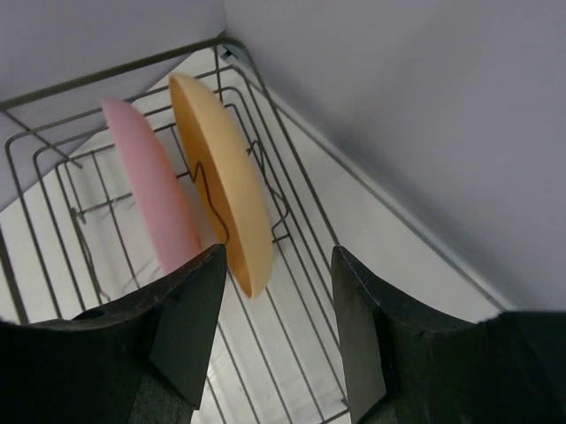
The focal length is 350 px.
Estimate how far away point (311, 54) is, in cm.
37.6
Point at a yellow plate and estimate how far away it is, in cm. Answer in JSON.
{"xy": [213, 143], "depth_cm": 20.8}
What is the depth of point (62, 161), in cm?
38.8
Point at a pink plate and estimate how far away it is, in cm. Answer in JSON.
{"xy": [160, 198], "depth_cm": 21.1}
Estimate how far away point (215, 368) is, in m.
0.360
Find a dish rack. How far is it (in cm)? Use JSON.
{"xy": [81, 253], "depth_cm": 37.5}
